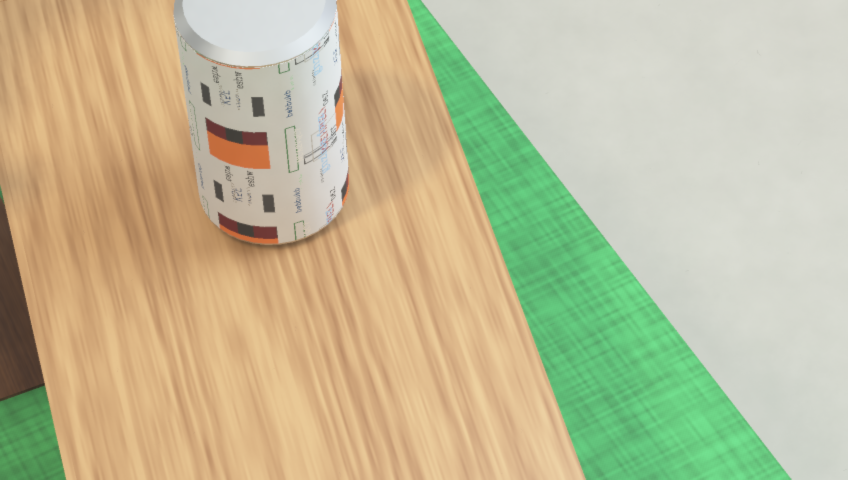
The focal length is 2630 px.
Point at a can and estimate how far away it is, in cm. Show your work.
Position in the image: (265, 114)
Edge pixels: (189, 125), (344, 114)
Size in the image = √((344 − 189)² + (125 − 114)²) = 155 px
Actual size ≈ 6.5 cm
Distance = focal length × actual size / size in the image = 2630 × 6.5 / 155 = 110.3 cm
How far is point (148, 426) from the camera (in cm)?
107.9
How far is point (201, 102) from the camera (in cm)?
107.4
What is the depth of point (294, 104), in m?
1.066
